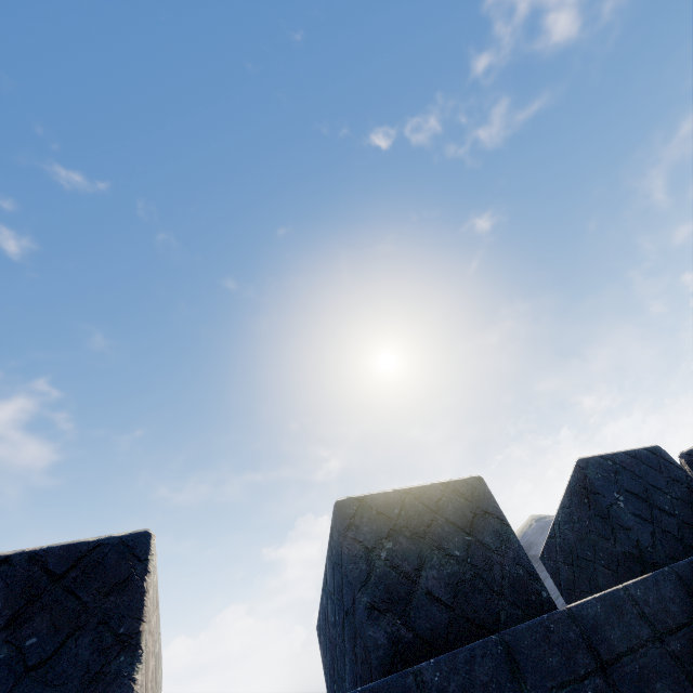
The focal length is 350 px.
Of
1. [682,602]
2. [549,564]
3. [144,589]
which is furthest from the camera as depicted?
[549,564]

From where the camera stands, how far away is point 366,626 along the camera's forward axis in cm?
200

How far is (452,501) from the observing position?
8.86 ft

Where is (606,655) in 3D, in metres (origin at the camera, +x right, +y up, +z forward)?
(1.44, -1.71, 1.92)

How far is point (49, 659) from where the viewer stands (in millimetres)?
1559

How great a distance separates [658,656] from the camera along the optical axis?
6.50 feet

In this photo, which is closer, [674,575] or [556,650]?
[556,650]

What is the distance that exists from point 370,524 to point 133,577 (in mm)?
1418

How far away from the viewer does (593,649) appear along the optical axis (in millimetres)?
1928

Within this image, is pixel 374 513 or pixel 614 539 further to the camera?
pixel 614 539

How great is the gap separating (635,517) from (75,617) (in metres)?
4.10

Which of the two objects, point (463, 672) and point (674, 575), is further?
point (674, 575)

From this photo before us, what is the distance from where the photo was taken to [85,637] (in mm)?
1639

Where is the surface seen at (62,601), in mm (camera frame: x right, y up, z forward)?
(-1403, -1258, 1710)

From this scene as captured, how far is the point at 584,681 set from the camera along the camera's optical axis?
1.80m

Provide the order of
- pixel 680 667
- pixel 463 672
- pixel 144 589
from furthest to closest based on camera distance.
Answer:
pixel 680 667
pixel 144 589
pixel 463 672

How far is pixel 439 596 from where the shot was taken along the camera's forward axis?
2180 mm

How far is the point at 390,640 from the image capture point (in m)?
1.95

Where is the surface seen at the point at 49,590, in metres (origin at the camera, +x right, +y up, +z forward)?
(-1.48, -1.22, 1.73)

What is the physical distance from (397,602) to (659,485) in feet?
10.2

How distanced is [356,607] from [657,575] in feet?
6.83

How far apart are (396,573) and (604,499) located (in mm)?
2285

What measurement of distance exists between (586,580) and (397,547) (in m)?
2.39
